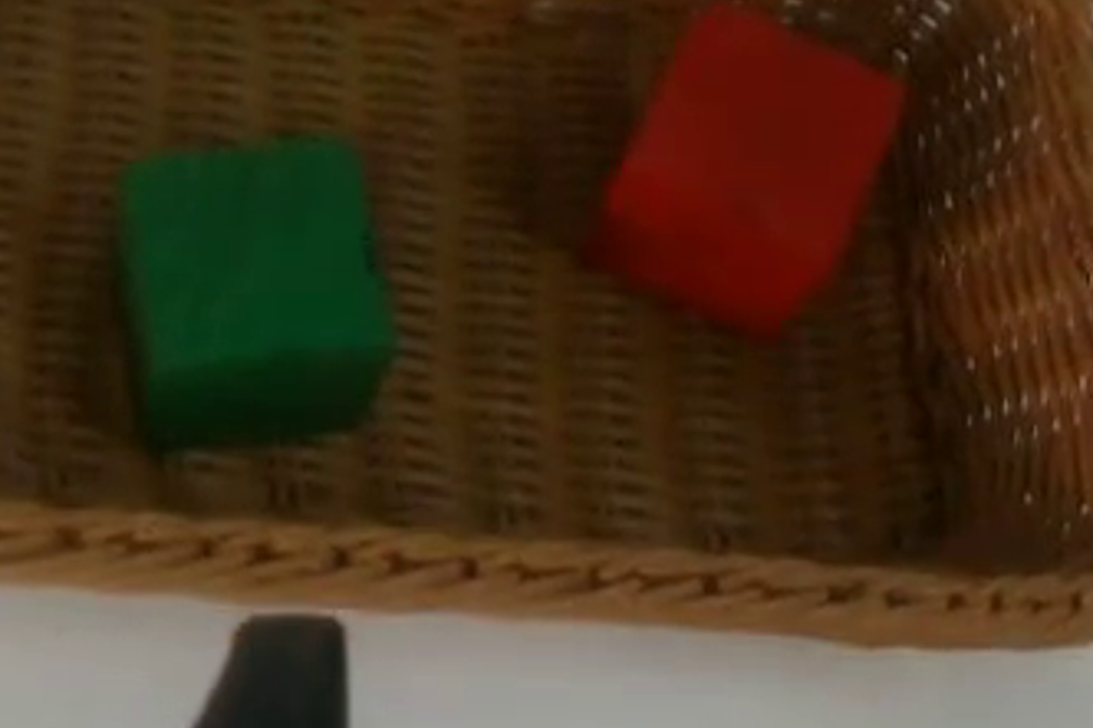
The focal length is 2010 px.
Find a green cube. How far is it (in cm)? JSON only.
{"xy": [255, 291], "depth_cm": 40.2}
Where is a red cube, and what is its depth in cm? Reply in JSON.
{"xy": [752, 166], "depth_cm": 42.8}
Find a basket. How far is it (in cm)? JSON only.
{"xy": [436, 568], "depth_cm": 37.9}
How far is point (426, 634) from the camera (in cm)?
44.0
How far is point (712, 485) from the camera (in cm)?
45.2
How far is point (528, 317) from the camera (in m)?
0.467
